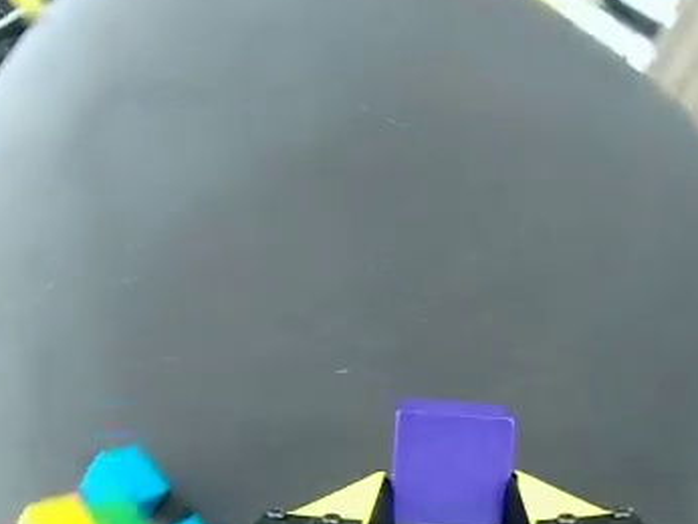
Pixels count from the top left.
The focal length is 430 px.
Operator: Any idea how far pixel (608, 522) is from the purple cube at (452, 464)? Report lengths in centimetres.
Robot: About 4.4 centimetres.
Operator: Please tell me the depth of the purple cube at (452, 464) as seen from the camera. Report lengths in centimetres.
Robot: Looks like 10.0 centimetres.
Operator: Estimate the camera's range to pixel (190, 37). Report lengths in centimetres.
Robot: The camera is 25.7 centimetres from pixel (190, 37).
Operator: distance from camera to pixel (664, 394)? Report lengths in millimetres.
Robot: About 136 millimetres from the camera.
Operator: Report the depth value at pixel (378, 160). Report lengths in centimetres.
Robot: Its depth is about 19.4 centimetres.
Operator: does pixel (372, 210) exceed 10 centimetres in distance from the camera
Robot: yep
